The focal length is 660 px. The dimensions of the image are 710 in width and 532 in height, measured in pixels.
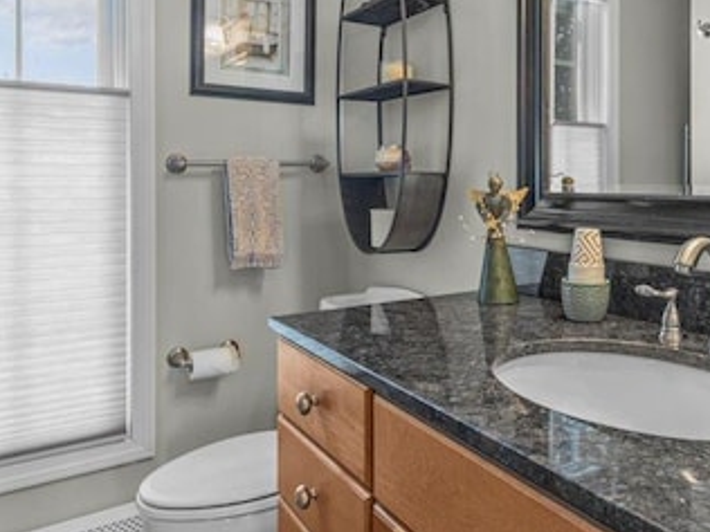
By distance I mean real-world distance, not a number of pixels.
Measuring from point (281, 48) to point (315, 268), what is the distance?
30.8 inches

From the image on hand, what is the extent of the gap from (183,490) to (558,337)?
3.47 feet

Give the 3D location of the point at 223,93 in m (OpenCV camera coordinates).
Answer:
(-0.42, -0.57, 2.20)

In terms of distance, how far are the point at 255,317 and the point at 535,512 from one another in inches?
68.7

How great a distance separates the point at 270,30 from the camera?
2.26 meters

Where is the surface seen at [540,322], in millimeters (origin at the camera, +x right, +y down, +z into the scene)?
(356, 105, 1243)

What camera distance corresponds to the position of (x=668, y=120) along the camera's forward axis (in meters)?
1.16

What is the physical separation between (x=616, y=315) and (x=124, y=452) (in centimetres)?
158

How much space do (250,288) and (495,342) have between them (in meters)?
1.34

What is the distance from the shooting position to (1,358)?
2.05 metres

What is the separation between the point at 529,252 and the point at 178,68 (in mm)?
1294

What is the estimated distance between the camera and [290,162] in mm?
2308

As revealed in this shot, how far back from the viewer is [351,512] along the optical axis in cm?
106

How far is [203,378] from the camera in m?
2.22

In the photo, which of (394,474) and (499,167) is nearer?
(394,474)

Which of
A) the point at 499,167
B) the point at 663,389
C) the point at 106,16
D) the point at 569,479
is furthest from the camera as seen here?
the point at 106,16

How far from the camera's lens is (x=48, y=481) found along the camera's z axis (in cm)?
212

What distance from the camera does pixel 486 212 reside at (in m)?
1.43

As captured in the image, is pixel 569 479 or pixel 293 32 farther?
pixel 293 32

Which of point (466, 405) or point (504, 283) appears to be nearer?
point (466, 405)

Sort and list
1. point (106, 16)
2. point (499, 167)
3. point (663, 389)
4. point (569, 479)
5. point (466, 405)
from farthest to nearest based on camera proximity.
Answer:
point (106, 16) > point (499, 167) > point (663, 389) > point (466, 405) > point (569, 479)

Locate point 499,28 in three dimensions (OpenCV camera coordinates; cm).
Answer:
(37, -61, 160)

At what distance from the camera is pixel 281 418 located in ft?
4.45
